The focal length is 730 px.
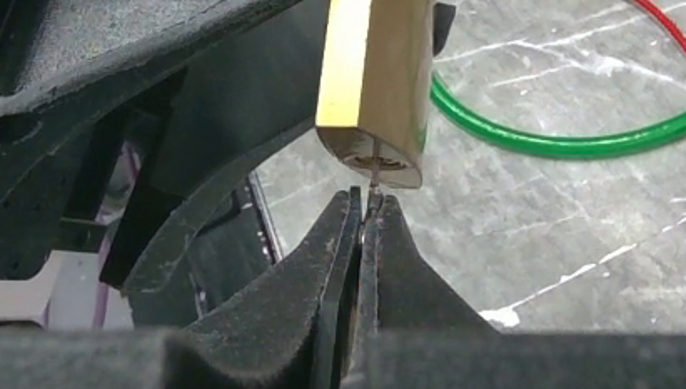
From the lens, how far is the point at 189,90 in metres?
0.209

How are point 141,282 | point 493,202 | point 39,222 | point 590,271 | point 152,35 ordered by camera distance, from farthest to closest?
point 493,202 > point 590,271 > point 141,282 > point 39,222 > point 152,35

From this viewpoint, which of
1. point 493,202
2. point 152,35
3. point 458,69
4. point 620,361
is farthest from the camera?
point 458,69

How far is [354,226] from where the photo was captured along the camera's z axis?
0.403 feet

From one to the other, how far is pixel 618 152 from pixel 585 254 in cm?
6.8

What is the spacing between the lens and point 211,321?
3.45 inches

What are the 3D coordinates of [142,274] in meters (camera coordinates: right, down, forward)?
(-0.058, 0.023, 0.219)

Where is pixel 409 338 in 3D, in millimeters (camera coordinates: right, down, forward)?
(3, 7, 34)

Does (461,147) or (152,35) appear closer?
(152,35)

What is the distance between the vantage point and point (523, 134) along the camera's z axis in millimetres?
473

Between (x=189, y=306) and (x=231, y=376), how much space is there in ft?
1.704

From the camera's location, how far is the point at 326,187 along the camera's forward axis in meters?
0.531

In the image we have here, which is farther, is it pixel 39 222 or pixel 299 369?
pixel 39 222

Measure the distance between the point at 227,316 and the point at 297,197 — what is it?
0.452 meters

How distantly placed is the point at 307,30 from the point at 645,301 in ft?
1.014

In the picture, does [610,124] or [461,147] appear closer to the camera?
[610,124]

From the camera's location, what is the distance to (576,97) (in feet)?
1.540

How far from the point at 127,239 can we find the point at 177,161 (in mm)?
27

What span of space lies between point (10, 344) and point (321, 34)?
169 mm

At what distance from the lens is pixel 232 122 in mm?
204

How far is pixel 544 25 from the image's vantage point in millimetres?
492

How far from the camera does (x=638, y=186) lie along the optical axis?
438 millimetres

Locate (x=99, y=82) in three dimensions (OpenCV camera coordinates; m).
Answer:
(-0.046, -0.022, 0.140)
